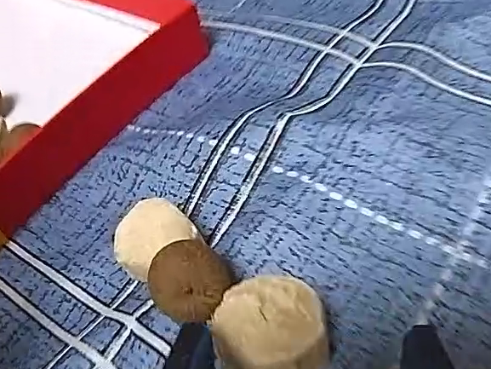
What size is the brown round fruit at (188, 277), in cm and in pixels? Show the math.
True size ≈ 2.1 cm
Endpoints: (164, 312), (209, 248)
Size in the image = √((209 - 164)² + (312 - 248)²) = 78 px
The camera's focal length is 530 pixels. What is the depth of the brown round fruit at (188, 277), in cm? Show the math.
Depth = focal length × true size / size in the image = 530 × 2.1 / 78 = 14.3 cm
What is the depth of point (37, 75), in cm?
23.8
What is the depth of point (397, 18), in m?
0.23
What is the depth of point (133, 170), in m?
0.19
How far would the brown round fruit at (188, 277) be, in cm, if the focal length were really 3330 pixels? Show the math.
Depth = focal length × true size / size in the image = 3330 × 2.1 / 78 = 89.7 cm
